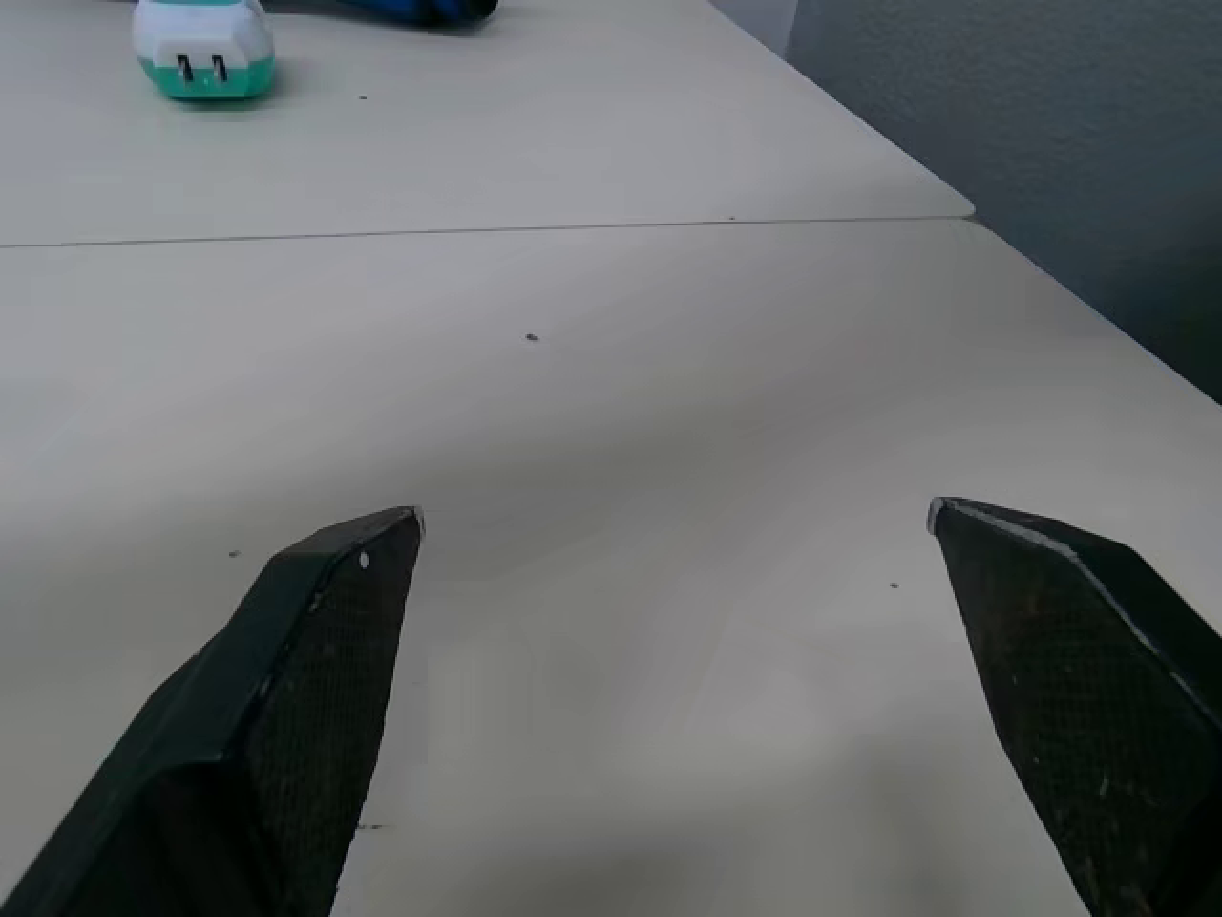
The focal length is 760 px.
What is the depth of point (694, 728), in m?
0.134
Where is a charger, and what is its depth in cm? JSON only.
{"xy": [205, 46], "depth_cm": 30.0}
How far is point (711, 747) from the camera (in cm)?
13.1
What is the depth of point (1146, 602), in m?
0.068
